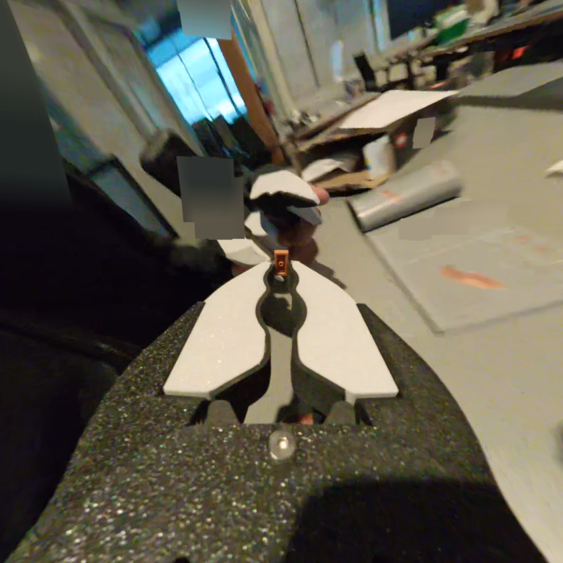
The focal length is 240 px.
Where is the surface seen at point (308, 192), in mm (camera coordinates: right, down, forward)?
(18, -60, 161)

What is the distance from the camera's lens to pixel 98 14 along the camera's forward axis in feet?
8.38

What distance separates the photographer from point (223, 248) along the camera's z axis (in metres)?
0.20

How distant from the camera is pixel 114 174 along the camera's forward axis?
73.9cm

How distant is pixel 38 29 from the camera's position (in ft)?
6.35

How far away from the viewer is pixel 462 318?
190 mm

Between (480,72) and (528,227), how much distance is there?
12.963 ft

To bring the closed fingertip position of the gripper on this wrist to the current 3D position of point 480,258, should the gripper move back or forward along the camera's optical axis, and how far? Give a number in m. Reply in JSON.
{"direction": "forward", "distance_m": 0.081}

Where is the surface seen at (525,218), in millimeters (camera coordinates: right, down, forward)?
(250, -64, 242)

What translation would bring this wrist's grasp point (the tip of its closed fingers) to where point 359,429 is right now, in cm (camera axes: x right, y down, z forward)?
(1.7, 4.2, -9.2)

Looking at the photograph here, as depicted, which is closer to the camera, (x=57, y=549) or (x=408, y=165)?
(x=57, y=549)

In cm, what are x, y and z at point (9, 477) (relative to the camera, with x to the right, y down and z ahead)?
(-14.6, 10.5, 12.7)

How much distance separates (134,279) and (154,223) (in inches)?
25.79

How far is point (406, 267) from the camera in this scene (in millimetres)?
257

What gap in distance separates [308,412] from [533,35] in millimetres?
2985

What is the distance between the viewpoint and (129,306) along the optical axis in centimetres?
25.3

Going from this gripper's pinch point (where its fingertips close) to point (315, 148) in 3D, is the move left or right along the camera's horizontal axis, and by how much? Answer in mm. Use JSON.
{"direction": "right", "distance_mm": 83}

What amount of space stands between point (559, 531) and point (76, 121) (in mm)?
3006

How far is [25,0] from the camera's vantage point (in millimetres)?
1894

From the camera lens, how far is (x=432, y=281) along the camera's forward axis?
22.9cm

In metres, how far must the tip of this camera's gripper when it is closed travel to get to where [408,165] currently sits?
0.45

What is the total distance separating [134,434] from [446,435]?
7.2 cm

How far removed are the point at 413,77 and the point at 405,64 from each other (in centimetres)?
46.0

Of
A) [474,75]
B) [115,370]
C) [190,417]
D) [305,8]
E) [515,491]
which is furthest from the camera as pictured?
[305,8]

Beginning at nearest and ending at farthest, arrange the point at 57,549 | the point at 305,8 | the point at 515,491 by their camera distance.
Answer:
the point at 57,549
the point at 515,491
the point at 305,8

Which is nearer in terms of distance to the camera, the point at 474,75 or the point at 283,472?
the point at 283,472

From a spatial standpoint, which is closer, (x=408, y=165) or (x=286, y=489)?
(x=286, y=489)
